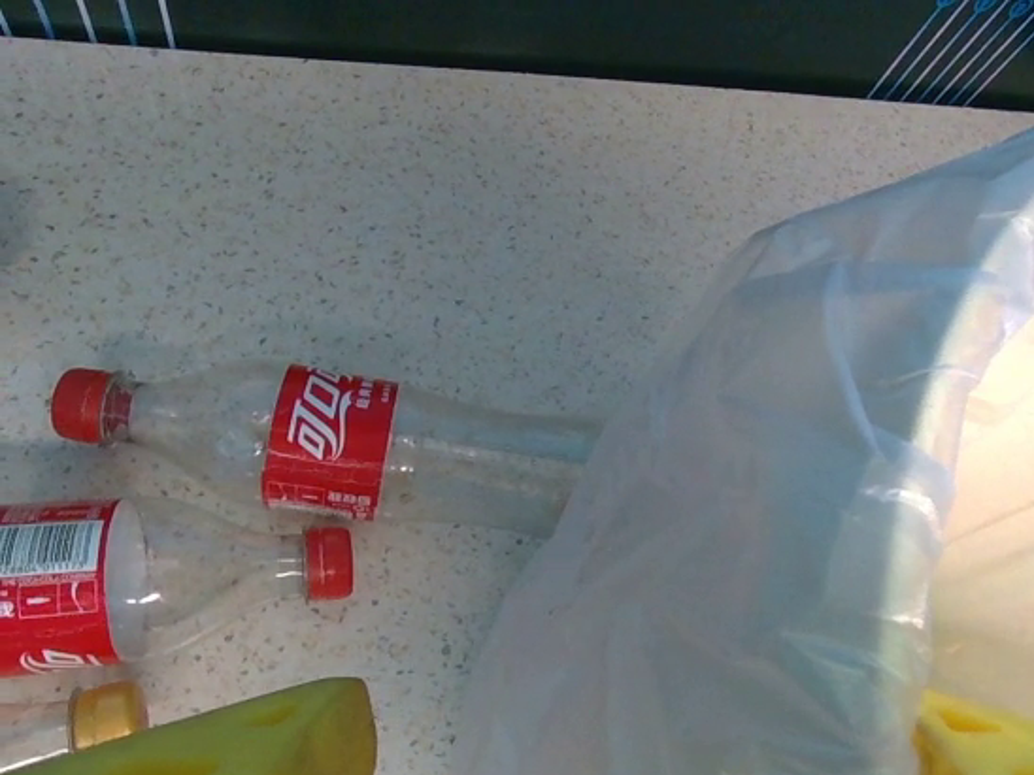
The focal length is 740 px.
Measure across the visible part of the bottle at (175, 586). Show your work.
Actual size ≈ 5.6 cm
Edges: (171, 501), (178, 648)
Size in the image = √((178 − 171)² + (648 − 501)²) = 147 px
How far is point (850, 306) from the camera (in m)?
0.094
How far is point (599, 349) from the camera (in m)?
0.420
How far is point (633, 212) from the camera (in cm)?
46.4
